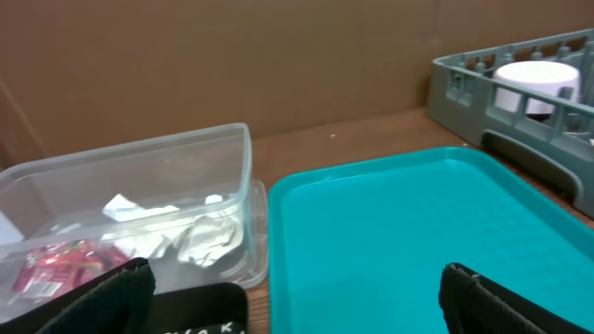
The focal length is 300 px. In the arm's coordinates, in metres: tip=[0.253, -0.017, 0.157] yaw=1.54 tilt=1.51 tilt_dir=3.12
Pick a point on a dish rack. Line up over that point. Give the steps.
Dish rack: at (549, 145)
Spot straight below the gripper: below the image
Gap right in the image ≈ 0.278 m
Gap up in the image ≈ 0.249 m
Image right, in the arm's axes = (cos(yaw), sin(yaw)) = (cos(1.54), sin(1.54)) = (0.031, 1.000)
Image up, in the arm's axes = (-sin(yaw), cos(yaw)) = (-1.000, 0.031)
Move = gap right × image right + gap up × image up = 0.278 × (0.031, 1.000) + 0.249 × (-1.000, 0.031) = (-0.240, 0.286) m
Goal = tip + move = (0.253, -0.017) + (-0.240, 0.286) = (0.013, 0.269) m
Length of the move = √((-0.240)² + 0.286²) = 0.373 m
Lined up already (within 0.02 m)? 0.373 ≥ 0.02, so no
